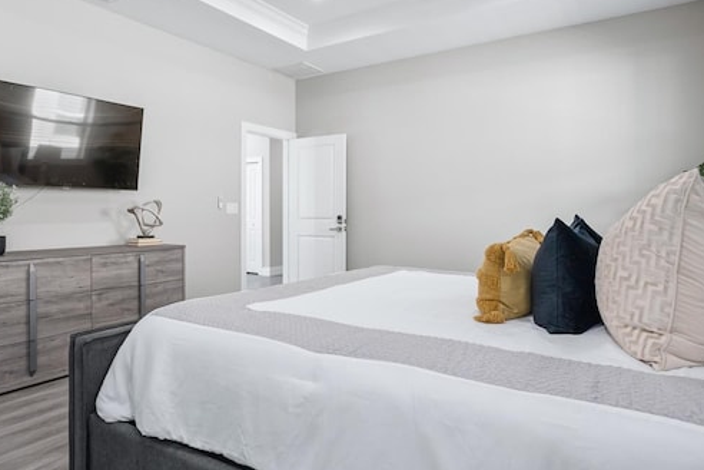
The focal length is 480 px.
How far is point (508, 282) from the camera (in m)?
1.666
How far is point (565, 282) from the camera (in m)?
1.481
